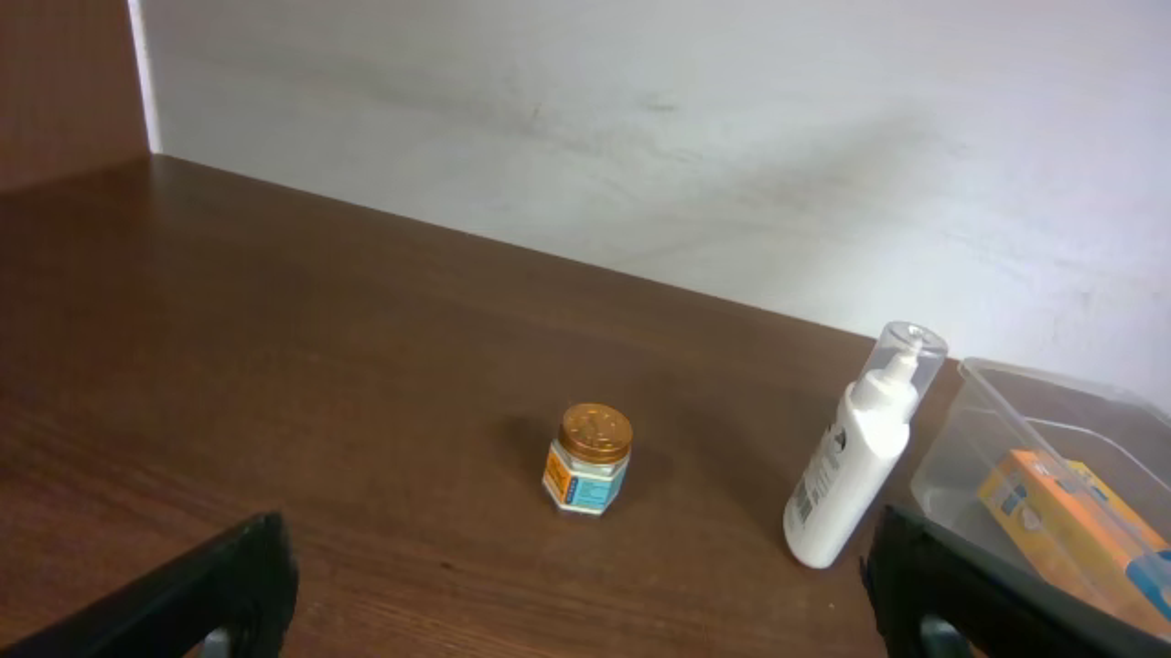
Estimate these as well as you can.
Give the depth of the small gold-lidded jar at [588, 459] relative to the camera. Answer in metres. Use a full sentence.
From the viewpoint of this photo, the small gold-lidded jar at [588, 459] is 0.302 m away.
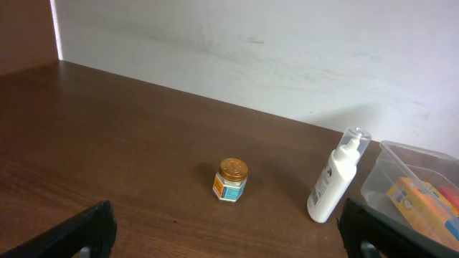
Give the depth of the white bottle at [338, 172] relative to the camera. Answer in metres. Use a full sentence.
From the viewpoint of this photo, the white bottle at [338, 172] is 0.281 m away.
